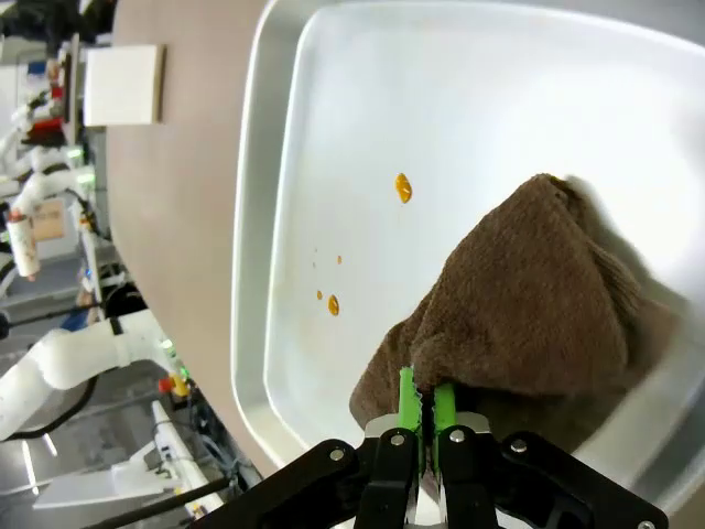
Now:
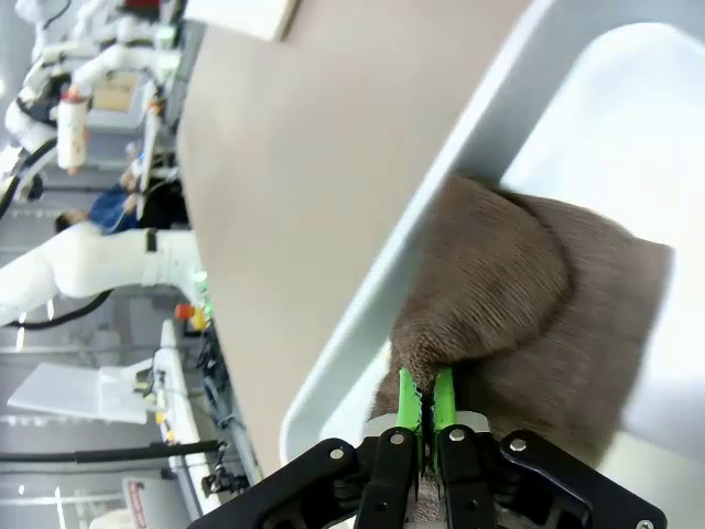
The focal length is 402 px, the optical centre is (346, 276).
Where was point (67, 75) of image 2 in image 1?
[5, 204]
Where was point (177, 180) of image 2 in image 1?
[128, 282]
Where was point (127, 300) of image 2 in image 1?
[121, 411]
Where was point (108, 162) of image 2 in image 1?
[60, 291]
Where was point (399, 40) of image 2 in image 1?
[217, 90]
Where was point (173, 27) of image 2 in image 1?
[80, 144]
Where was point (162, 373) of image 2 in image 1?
[166, 448]
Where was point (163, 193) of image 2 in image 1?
[119, 299]
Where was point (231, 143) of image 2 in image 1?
[149, 212]
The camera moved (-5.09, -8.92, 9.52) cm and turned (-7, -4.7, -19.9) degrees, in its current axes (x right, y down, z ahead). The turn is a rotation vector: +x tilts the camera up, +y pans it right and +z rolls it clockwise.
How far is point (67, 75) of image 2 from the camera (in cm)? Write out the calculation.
Match in image 1: (5, 204)
Lens distortion: too large to triangulate
Depth ~ 57.4 cm
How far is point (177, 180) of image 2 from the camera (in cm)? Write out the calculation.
Match in image 1: (128, 282)
Lens distortion: too large to triangulate
Depth ~ 215.5 cm
